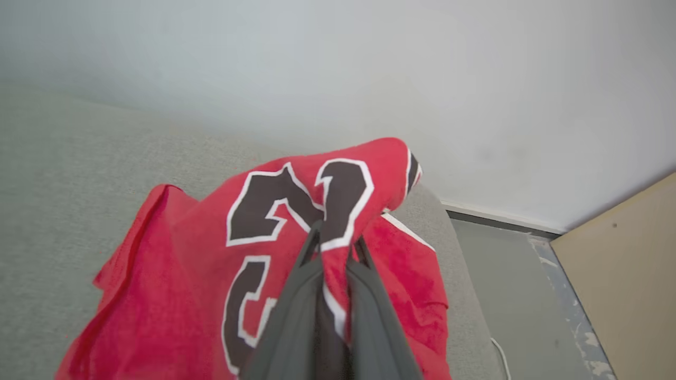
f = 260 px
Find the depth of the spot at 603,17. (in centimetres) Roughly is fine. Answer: 39 centimetres, roughly.
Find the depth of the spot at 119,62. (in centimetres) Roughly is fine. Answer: 46 centimetres, roughly.
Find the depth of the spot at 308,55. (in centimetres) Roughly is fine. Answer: 46 centimetres, roughly.
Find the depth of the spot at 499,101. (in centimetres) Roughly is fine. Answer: 52 centimetres, roughly.
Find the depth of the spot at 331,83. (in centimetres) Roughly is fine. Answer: 50 centimetres, roughly.
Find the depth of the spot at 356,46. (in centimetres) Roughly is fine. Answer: 45 centimetres, roughly.
